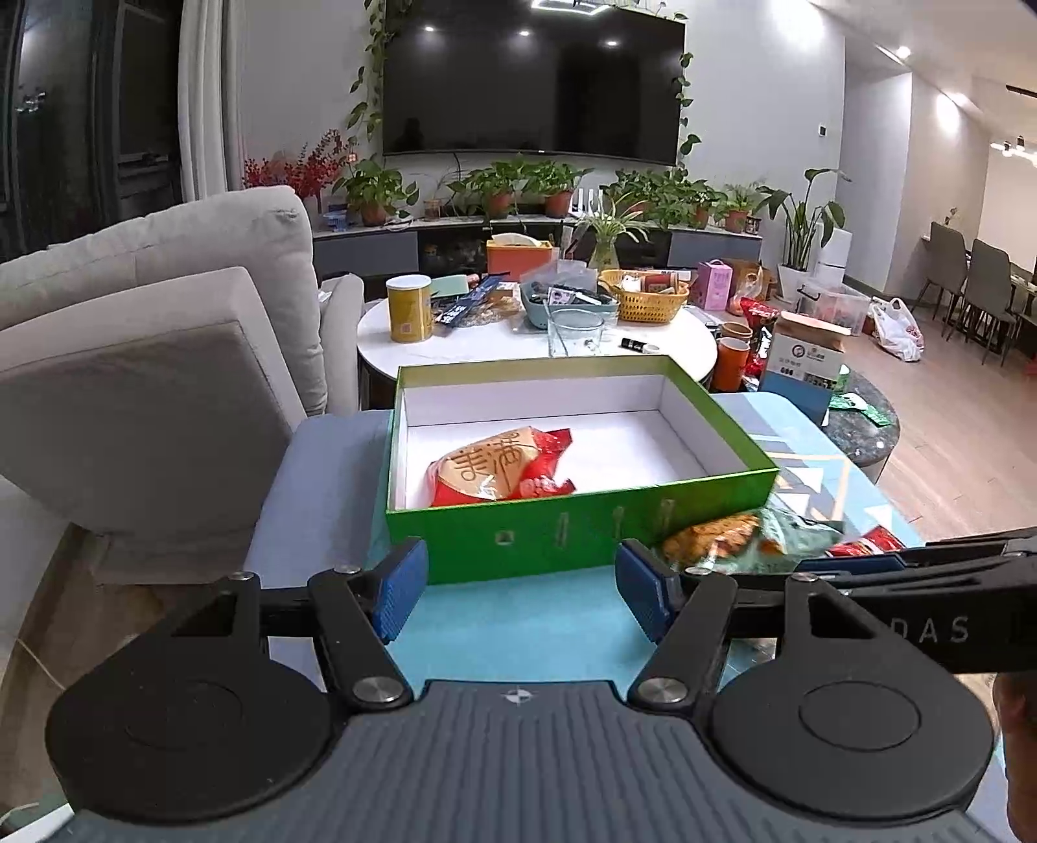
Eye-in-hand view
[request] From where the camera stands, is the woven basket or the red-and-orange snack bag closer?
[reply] The red-and-orange snack bag
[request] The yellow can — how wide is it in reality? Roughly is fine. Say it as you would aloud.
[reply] Eight centimetres
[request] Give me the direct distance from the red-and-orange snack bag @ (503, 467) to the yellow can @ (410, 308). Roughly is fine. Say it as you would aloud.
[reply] Sixty-one centimetres
